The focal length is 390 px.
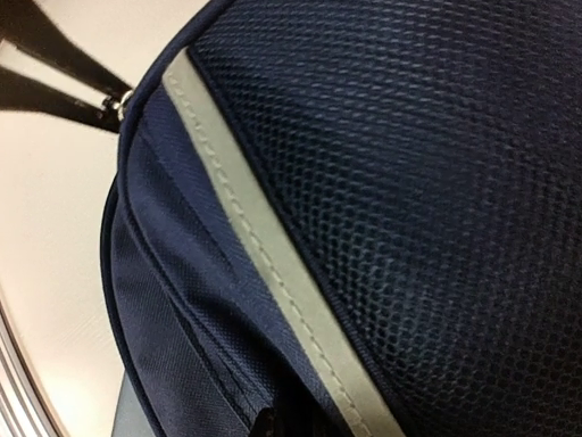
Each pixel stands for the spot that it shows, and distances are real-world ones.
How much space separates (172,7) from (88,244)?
21.4cm

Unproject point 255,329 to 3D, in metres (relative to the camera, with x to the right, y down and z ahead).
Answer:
(-0.009, 0.027, 0.093)

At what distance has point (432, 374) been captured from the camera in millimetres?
67

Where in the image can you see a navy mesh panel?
[460,178]

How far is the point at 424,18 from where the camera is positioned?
7.1cm

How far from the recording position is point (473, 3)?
0.222 feet

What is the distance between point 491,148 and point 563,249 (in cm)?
2.4

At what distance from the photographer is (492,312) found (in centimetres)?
6.4

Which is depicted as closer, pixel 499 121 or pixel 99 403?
pixel 499 121

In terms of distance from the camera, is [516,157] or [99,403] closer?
[516,157]

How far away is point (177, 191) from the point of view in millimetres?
95

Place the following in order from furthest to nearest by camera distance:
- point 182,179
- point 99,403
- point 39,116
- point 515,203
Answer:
1. point 39,116
2. point 99,403
3. point 182,179
4. point 515,203

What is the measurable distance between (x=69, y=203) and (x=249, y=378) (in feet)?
0.933

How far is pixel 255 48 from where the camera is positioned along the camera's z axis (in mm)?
82

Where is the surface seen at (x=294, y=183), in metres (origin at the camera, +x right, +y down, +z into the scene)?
(0.001, -0.007, 0.077)

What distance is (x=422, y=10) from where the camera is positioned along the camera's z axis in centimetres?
7.1

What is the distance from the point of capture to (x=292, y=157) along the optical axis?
7.8 centimetres

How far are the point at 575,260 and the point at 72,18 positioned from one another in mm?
450
